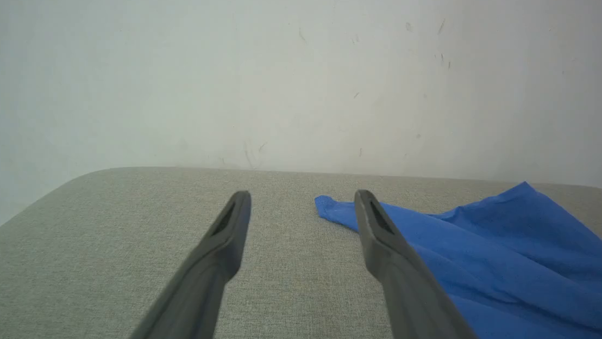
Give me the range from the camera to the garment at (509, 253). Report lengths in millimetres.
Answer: Approx. 242mm
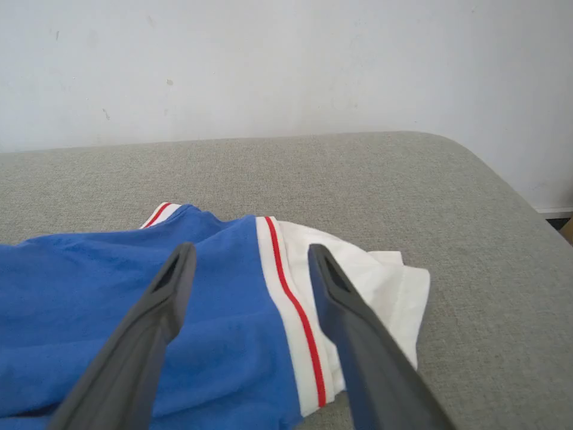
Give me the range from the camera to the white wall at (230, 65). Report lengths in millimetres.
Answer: Approx. 453mm
